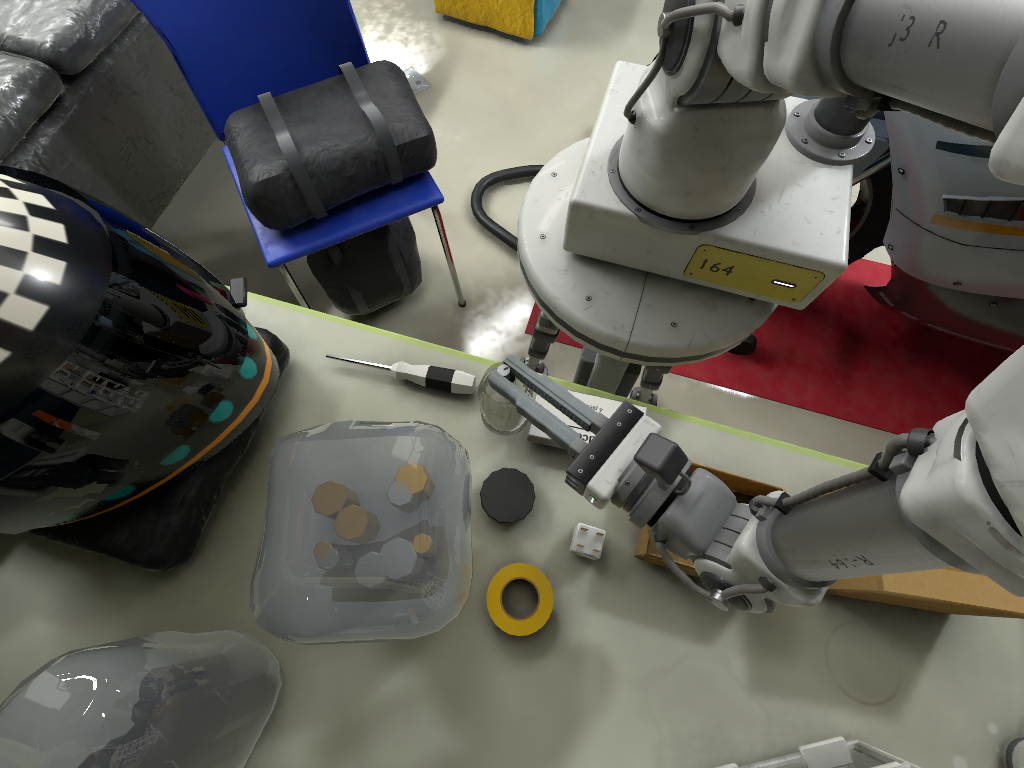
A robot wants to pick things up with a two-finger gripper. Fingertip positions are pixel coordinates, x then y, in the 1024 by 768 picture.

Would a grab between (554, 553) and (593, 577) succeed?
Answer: No

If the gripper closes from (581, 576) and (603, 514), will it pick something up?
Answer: Yes

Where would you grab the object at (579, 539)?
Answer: [[562, 534], [610, 549]]

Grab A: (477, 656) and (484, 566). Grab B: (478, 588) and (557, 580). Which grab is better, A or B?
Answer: B

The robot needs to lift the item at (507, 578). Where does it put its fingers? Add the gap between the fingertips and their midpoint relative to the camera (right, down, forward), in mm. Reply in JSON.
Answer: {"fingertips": [[488, 633], [548, 564]], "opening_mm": 85, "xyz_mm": [7, 209, 483]}

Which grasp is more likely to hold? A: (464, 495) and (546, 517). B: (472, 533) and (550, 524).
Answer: A

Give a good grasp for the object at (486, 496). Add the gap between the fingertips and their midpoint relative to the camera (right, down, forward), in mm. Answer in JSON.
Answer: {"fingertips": [[472, 497], [543, 497]], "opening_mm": 75, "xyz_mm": [-4, 120, 520]}

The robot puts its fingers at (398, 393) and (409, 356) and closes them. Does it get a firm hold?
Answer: Yes

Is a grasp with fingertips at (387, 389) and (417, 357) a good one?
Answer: Yes

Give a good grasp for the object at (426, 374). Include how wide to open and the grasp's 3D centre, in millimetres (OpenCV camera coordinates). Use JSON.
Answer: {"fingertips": [[395, 390], [406, 358]], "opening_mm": 42, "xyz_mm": [-128, -11, 571]}

